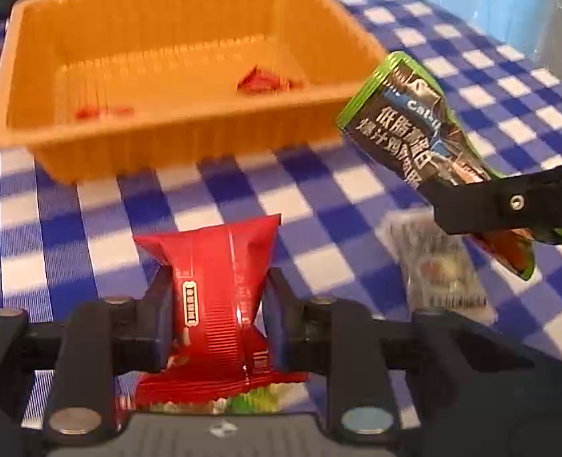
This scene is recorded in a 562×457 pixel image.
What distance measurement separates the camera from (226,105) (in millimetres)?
285

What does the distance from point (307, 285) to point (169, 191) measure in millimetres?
112

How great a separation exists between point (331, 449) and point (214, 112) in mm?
244

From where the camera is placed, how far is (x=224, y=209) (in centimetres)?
31.4

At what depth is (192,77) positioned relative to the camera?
0.408 m

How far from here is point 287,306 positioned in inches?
4.42

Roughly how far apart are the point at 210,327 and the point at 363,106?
115mm

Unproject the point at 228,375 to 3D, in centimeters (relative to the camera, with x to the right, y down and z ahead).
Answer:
(-1.4, 4.1, 13.4)

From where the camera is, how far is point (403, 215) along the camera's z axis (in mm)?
294

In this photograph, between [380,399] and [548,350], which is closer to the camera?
[380,399]

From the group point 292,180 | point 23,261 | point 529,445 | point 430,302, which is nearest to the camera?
point 529,445

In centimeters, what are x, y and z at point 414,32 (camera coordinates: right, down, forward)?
(14.8, -20.4, 49.4)

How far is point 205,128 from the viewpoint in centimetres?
30.4

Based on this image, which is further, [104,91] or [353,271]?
[104,91]

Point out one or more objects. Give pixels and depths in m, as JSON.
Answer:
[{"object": "orange tray", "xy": [168, 150], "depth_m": 0.316}, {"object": "red snack packet", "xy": [218, 295], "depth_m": 0.140}]

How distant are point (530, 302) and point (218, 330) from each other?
219 mm

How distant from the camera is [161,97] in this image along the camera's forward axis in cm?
38.7

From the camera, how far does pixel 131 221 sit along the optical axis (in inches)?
11.85
